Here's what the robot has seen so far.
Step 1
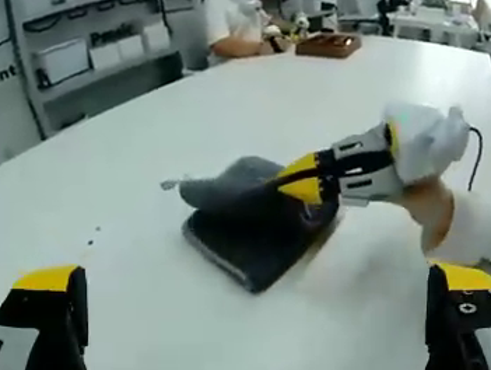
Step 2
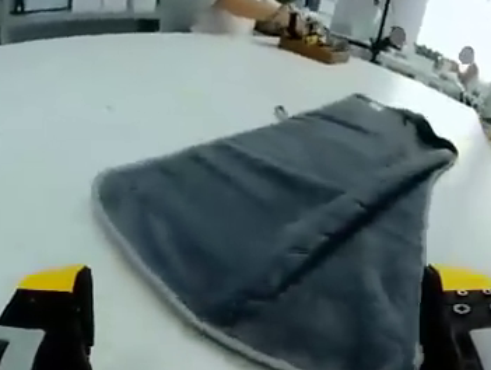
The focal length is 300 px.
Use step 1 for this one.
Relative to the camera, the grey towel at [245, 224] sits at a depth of 423mm.
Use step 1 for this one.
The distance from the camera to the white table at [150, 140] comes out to 724mm.
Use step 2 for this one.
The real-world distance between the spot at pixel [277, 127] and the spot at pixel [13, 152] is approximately 366mm.
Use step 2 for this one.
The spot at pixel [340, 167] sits 380mm from the camera.
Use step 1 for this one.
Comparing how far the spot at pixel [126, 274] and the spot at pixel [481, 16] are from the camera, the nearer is the spot at pixel [126, 274].
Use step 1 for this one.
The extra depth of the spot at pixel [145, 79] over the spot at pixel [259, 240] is 2322mm.
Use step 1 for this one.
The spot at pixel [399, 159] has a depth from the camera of 236mm.
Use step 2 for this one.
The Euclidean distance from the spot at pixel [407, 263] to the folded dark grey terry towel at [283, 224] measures 131mm.
